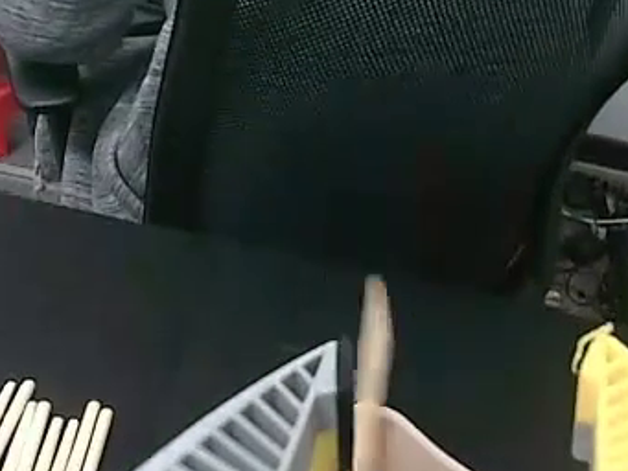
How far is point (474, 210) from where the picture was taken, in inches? 26.6 inches.
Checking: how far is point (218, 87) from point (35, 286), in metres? 0.190 metres.
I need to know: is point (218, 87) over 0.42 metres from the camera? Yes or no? Yes.
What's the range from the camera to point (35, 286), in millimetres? 451 millimetres.
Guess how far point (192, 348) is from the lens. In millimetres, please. 435 millimetres.
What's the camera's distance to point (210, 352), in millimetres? 436 millimetres.
